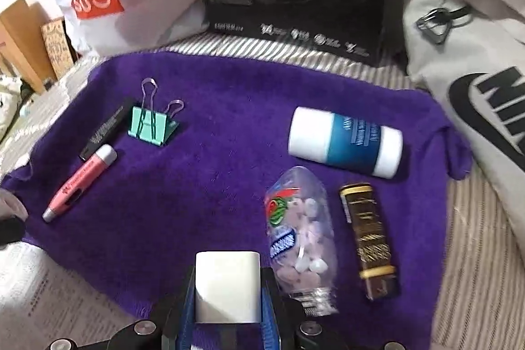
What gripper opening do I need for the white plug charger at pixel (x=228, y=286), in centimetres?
The white plug charger at pixel (x=228, y=286): about 2.5cm.
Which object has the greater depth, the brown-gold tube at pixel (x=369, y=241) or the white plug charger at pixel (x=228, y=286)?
The brown-gold tube is further away.
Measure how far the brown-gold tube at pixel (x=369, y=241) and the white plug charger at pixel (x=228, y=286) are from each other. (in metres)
Looks like 0.099m.
